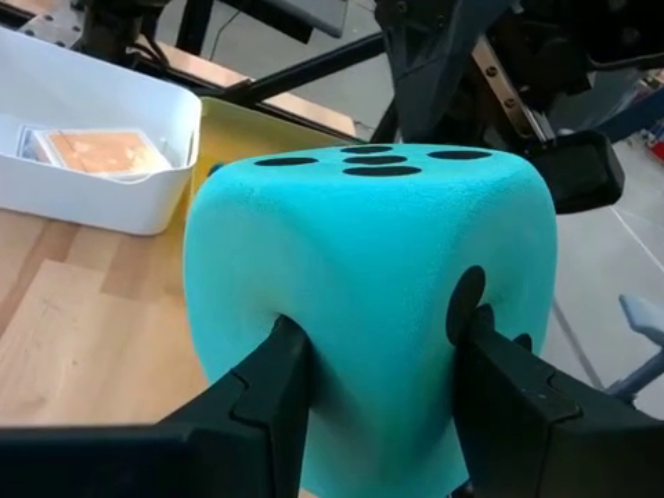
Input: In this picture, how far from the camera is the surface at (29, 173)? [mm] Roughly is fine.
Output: 327 millimeters.
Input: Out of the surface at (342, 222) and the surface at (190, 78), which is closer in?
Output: The surface at (342, 222).
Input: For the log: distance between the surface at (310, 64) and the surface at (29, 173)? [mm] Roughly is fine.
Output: 326 millimeters.
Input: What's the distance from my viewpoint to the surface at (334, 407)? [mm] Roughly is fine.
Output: 88 millimeters.
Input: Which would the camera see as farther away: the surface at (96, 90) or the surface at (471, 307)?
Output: The surface at (96, 90).
